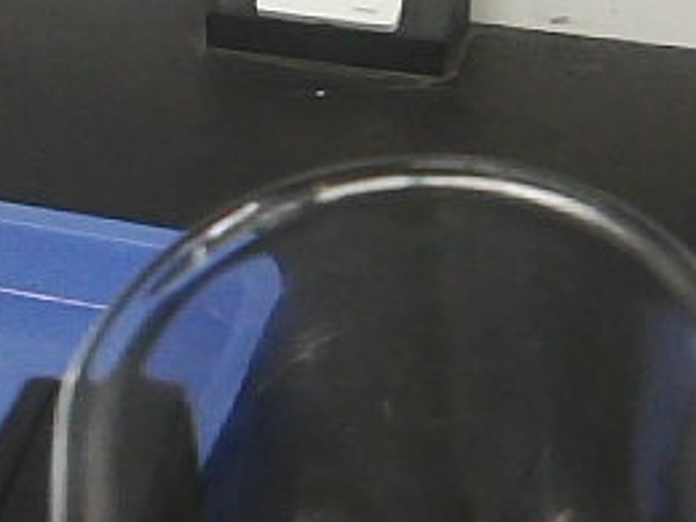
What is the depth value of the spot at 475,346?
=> Around 12 centimeters.
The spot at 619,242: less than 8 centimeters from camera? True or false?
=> false
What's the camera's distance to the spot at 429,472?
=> Close to 10 centimeters.
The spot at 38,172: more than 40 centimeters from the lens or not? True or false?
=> true
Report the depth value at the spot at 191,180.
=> I'd estimate 66 centimeters.
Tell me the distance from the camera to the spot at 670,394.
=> Depth: 11 centimeters.
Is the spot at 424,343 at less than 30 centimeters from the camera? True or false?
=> true
